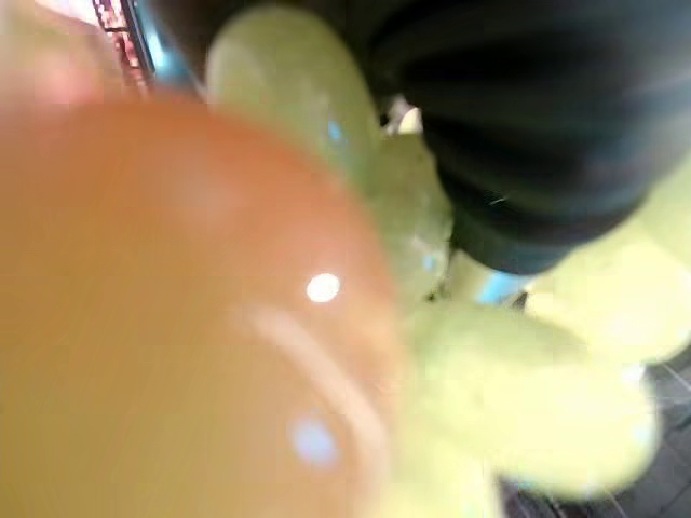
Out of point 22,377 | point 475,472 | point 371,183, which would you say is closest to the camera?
point 22,377

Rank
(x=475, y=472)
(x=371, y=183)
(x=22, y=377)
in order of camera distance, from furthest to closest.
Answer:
(x=371, y=183) → (x=475, y=472) → (x=22, y=377)

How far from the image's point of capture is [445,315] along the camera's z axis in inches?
2.62

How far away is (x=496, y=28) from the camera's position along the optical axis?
0.043 m

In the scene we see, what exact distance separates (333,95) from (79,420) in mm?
64

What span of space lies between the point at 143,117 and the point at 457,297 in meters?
0.073

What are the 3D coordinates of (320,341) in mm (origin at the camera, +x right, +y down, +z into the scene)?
(-4, 9, 48)

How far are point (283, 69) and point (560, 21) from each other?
4.4 cm

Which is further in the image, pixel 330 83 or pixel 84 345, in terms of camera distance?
pixel 330 83

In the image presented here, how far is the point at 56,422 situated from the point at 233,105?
0.056 m

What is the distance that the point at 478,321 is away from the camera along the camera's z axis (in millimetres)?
65

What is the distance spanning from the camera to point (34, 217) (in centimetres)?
3.6

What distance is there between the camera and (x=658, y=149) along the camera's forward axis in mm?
43

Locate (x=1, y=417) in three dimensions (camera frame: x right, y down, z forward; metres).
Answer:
(-0.034, 0.013, 0.032)

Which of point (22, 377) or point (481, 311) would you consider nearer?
point (22, 377)

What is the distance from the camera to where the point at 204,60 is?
6.4 centimetres

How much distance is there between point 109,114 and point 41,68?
0.69 inches

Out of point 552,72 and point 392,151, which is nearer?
point 552,72

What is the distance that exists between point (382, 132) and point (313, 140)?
0.023 m

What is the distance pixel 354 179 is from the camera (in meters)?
0.076

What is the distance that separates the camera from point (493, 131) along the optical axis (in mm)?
76

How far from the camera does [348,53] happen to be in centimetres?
6.5

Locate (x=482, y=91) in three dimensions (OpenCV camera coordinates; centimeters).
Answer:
(2.7, -3.9, 7.0)
